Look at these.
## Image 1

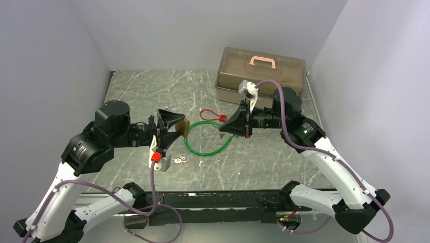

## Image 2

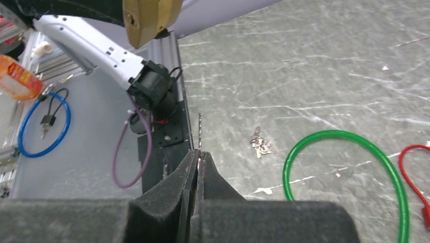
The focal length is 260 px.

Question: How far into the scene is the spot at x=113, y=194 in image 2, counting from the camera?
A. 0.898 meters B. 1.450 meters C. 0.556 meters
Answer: C

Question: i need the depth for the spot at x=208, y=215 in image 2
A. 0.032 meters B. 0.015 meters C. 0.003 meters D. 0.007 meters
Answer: A

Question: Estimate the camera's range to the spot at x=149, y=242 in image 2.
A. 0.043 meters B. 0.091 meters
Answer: A

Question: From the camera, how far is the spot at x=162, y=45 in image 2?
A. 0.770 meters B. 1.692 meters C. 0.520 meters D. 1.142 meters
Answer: A

